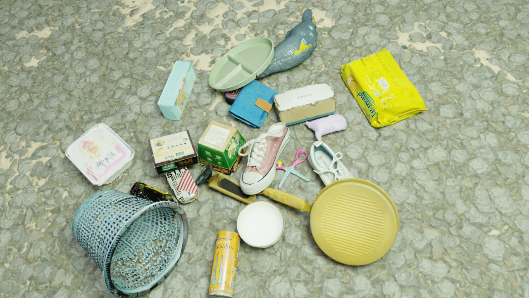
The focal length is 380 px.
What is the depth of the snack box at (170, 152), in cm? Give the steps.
Edges: (151, 157), (194, 145)
Physical span ≈ 11.7 cm
Span in the image = sqrt((194 - 151)^2 + (157 - 145)^2) = 45 px
Distance = focal length * physical span / span in the image = 380 * 11.7 / 45 = 98.8 cm
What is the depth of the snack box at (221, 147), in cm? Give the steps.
Edges: (197, 143), (242, 158)
Physical span ≈ 12.7 cm
Span in the image = sqrt((242 - 197)^2 + (158 - 143)^2) = 47 px
Distance = focal length * physical span / span in the image = 380 * 12.7 / 47 = 102.7 cm
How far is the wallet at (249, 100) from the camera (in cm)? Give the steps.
Edges: (263, 84), (242, 122)
Physical span ≈ 12.6 cm
Span in the image = sqrt((263 - 242)^2 + (122 - 84)^2) = 43 px
Distance = focal length * physical span / span in the image = 380 * 12.6 / 43 = 111.3 cm
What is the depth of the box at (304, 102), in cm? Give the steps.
Edges: (275, 112), (335, 96)
Physical span ≈ 17.6 cm
Span in the image = sqrt((335 - 275)^2 + (112 - 96)^2) = 62 px
Distance = focal length * physical span / span in the image = 380 * 17.6 / 62 = 107.9 cm
